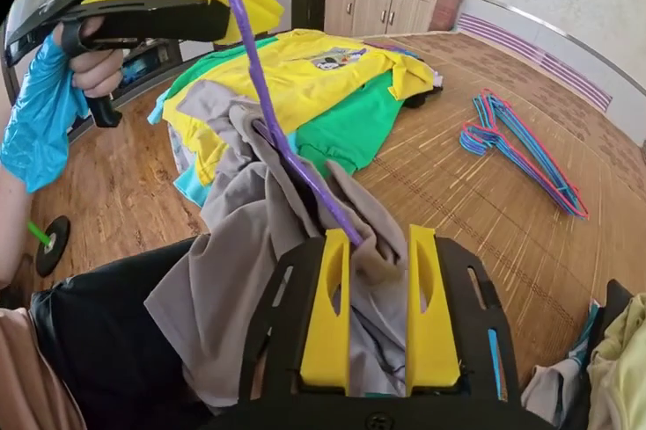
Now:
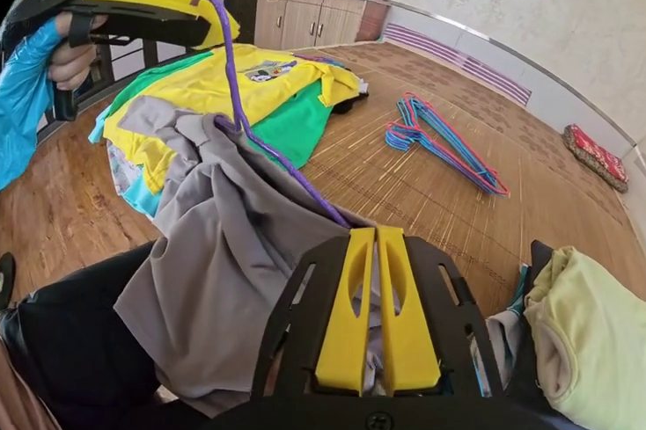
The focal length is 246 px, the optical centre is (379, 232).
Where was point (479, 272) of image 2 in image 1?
[547, 307]
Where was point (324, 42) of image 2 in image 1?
[396, 30]
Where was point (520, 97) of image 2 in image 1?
[600, 102]
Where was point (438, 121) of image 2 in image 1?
[517, 124]
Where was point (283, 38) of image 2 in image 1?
[354, 24]
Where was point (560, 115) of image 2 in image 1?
[640, 126]
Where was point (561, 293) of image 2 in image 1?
[633, 358]
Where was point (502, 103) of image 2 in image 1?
[582, 107]
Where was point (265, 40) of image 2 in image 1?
[335, 26]
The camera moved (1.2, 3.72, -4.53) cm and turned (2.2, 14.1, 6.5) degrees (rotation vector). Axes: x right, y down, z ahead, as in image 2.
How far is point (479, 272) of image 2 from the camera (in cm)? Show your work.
In image 1: (547, 307)
Lens distortion: too large to triangulate
Depth ≈ 45.8 cm
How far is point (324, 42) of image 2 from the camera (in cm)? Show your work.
In image 1: (396, 30)
Lens distortion: too large to triangulate
Depth ≈ 169.2 cm
